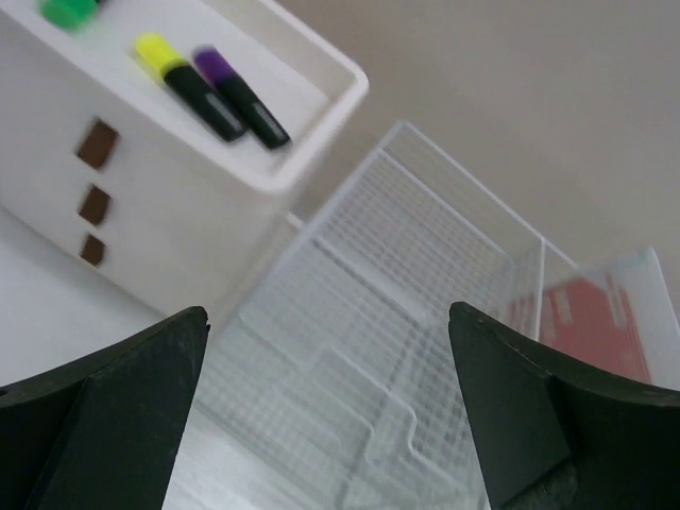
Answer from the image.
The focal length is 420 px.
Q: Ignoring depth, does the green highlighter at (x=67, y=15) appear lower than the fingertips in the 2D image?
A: No.
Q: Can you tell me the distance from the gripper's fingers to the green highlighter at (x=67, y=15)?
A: Approximately 30.8 centimeters.
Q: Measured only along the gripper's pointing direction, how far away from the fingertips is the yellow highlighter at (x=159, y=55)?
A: Approximately 23.9 centimeters.
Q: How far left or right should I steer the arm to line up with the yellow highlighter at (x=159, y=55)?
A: 13.2 centimeters to the left.
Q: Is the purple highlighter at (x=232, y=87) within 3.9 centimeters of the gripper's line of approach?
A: No.
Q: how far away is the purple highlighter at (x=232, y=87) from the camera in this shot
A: Approximately 33.3 centimeters.
